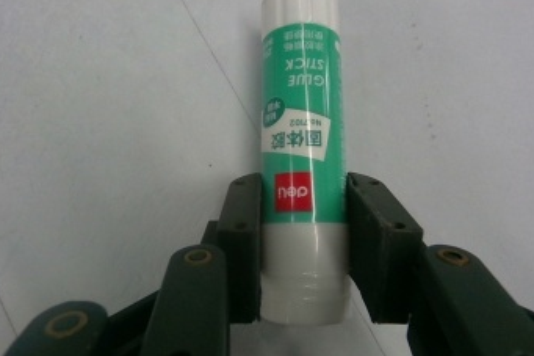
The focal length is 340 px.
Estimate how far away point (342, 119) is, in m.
0.088
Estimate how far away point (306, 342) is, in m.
0.111
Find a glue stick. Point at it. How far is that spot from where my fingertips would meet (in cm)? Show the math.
Where the fingertips would meet: at (300, 202), depth: about 11.2 cm
Glue stick: at (303, 165), depth: about 8.0 cm
Ahead = object depth - fingertip depth = 8.0 - 11.2 = -3.2 cm
Right of the fingertips: about -0.2 cm
Down from the fingertips: about -1.1 cm
Straight-line distance = sqrt(ahead^2 + right^2 + down^2) = sqrt((-3.2)^2 + (-0.2)^2 + (-1.1)^2) = 3.4 cm
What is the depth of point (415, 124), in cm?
12.4
